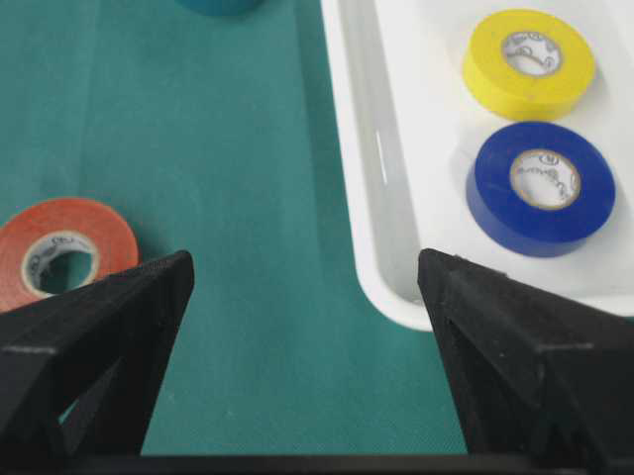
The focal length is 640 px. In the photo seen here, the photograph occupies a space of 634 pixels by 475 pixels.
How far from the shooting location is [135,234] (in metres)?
0.34

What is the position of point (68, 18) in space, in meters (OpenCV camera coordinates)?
(-0.152, -0.142, 0.400)

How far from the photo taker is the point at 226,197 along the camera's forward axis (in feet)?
1.14

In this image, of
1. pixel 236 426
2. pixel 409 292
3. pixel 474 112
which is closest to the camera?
pixel 236 426

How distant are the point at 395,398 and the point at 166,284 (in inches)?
7.42

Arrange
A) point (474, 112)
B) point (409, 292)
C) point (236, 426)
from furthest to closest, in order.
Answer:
1. point (474, 112)
2. point (409, 292)
3. point (236, 426)

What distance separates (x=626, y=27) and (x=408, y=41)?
0.14m

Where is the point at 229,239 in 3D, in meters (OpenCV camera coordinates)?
(-0.044, -0.004, 0.336)

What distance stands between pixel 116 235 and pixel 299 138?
0.12m

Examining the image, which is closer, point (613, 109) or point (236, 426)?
point (236, 426)

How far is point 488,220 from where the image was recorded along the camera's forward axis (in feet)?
1.09

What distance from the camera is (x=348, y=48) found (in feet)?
1.17

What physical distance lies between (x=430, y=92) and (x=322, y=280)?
0.457ft

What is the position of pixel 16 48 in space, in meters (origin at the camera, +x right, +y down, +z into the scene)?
(-0.179, -0.119, 0.387)

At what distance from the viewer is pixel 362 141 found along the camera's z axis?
32.9 centimetres

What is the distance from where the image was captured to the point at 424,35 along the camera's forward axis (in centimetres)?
40.5

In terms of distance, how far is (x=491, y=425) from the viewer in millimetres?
118

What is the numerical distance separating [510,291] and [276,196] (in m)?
0.24

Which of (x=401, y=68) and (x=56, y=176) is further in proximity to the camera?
(x=401, y=68)

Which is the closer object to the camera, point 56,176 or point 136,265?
point 136,265

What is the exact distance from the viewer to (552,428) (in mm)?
91

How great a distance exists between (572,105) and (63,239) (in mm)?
289

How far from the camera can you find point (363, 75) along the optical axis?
38.0 cm
